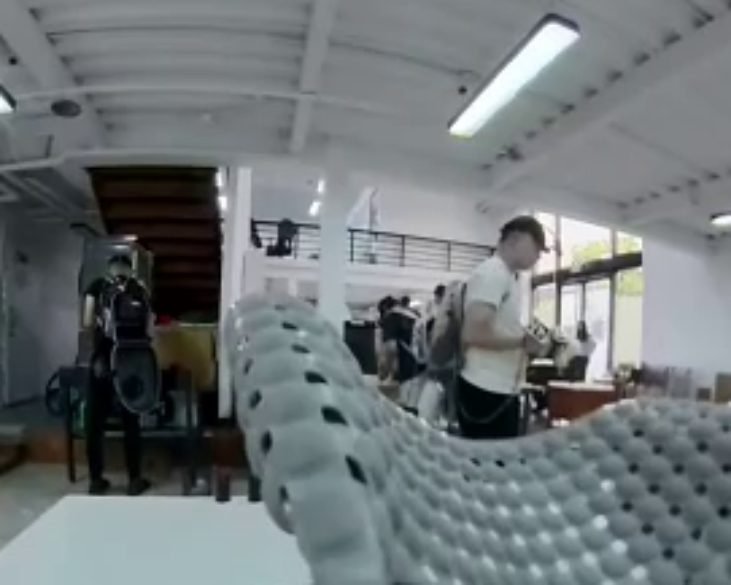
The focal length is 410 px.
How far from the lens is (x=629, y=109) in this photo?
2.33 metres

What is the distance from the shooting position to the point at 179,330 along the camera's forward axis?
121.69 inches

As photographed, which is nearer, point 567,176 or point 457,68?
point 457,68

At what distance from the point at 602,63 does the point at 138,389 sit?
3.47 metres

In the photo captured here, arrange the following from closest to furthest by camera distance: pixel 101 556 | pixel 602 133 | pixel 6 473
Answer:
pixel 101 556 → pixel 6 473 → pixel 602 133

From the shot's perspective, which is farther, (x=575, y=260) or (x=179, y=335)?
(x=575, y=260)

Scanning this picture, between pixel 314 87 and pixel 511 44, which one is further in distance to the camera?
pixel 314 87

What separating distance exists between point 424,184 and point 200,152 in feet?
6.31

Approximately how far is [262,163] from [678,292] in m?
5.09

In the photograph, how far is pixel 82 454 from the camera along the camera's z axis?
254.8cm

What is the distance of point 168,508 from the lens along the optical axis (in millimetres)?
933

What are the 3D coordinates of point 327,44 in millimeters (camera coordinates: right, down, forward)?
(-214, -1498, 2348)

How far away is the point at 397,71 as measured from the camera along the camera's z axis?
2.59m

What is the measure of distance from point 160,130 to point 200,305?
6.560ft

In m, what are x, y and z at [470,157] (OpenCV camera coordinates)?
(0.953, -1.255, 3.721)

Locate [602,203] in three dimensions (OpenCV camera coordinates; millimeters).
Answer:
(2566, -1053, 4184)

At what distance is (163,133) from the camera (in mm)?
3111

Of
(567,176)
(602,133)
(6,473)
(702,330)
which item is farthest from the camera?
(702,330)

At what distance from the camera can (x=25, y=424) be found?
274.8 centimetres

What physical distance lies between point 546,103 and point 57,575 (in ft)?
11.37

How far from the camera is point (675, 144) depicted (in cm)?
290.0

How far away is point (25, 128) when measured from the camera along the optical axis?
269.3 centimetres

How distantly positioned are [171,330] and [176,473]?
113.7 cm
